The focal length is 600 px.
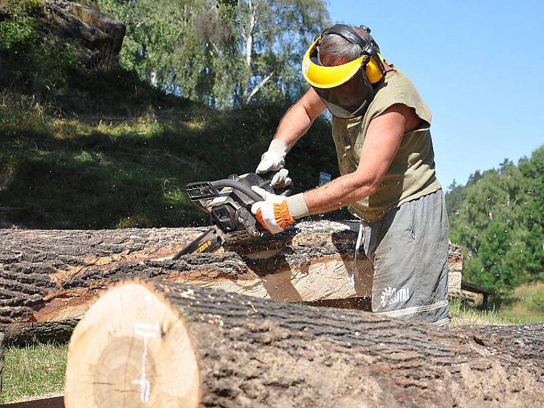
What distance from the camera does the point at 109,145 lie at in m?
11.4

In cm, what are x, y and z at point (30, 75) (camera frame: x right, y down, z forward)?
(-494, -263, 1232)

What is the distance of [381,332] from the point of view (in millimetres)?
2426

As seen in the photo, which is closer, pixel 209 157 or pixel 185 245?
pixel 185 245

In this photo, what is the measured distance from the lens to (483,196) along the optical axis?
875 inches

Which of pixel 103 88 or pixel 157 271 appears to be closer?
pixel 157 271

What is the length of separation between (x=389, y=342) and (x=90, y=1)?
18.3 metres

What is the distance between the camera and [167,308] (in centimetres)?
188

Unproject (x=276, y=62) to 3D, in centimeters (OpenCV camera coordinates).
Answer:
(23, -728, 3114)

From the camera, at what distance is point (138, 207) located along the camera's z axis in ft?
29.6

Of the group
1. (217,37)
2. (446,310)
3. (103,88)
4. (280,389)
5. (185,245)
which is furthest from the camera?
(217,37)

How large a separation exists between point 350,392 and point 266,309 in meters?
0.41

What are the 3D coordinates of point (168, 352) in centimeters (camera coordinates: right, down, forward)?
(-32, 46, 185)

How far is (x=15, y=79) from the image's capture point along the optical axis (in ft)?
39.9

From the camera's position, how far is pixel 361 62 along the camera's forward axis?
10.4ft

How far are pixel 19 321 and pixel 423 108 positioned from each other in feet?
9.50

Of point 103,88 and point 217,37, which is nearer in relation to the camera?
point 103,88

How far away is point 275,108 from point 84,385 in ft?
41.3

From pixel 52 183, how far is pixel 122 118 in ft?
15.2

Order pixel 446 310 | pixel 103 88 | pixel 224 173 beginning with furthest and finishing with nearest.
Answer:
pixel 103 88, pixel 224 173, pixel 446 310

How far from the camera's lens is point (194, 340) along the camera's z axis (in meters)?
1.82

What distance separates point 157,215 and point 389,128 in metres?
6.34

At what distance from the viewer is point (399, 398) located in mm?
2215
